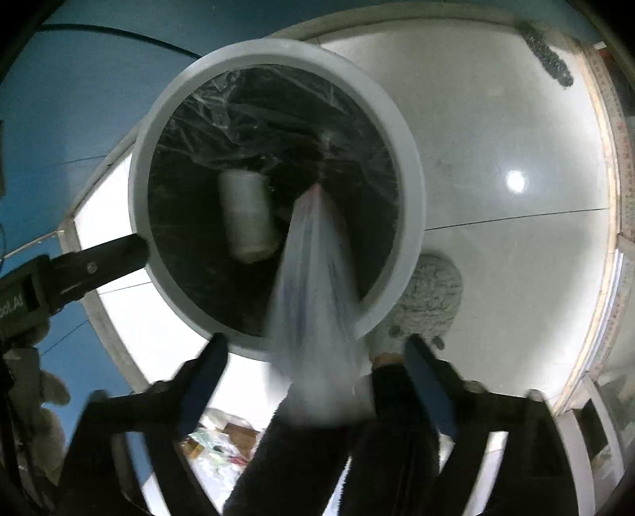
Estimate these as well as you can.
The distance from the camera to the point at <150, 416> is 4.7 cm.
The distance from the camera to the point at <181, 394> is 5.9 cm.
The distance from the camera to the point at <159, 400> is 5.4 cm.
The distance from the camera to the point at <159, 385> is 6.2 cm.
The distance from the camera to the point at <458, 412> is 5.3 cm.
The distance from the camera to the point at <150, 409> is 5.0 cm.
